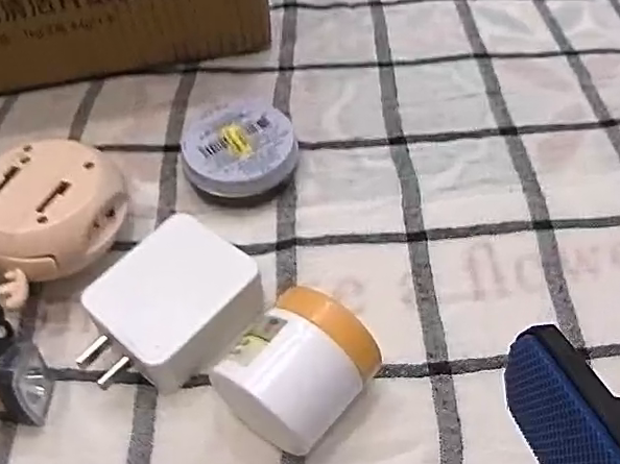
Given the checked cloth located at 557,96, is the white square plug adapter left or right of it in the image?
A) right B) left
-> B
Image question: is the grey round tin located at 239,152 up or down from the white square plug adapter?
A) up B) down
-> A
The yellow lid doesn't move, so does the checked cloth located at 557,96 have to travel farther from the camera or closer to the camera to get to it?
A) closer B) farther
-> A
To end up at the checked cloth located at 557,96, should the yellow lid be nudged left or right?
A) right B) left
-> A
